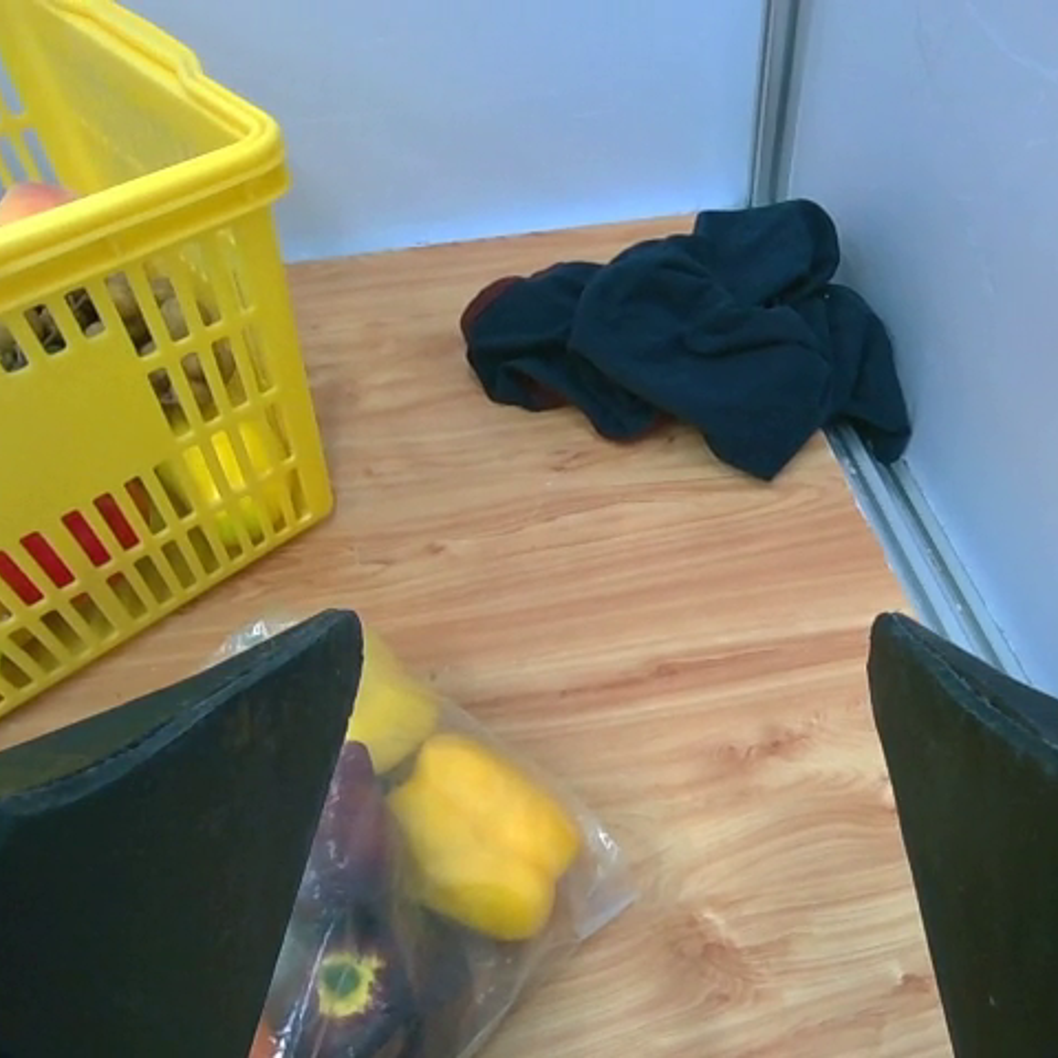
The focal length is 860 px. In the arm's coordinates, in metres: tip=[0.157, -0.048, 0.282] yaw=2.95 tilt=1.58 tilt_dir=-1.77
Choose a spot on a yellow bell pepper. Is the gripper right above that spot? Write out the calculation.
Yellow bell pepper: at (494, 843)
Where the gripper would land: (628, 999)
Offset right in the image ≈ -0.053 m
Offset up in the image ≈ 0.043 m
Image right, in the arm's axes = (cos(yaw), sin(yaw)) = (cos(2.95), sin(2.95)) = (-0.982, 0.190)
Image up, in the arm's axes = (-sin(yaw), cos(yaw)) = (-0.190, -0.982)
Move = offset right × image right + offset up × image up = -0.053 × (-0.982, 0.190) + 0.043 × (-0.190, -0.982) = (0.044, -0.052) m
Target = tip + move = (0.157, -0.048) + (0.044, -0.052) = (0.201, -0.100) m
Length of the move = √(0.044² + (-0.052)²) = 0.068 m
Lined up (within 0.02 m)? 0.068 ≥ 0.02, so no
